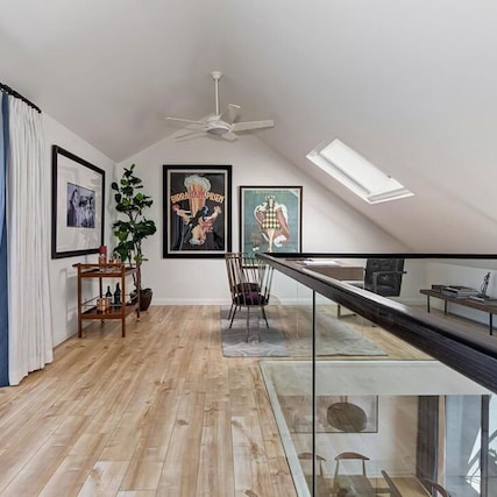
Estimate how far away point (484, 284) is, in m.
4.53
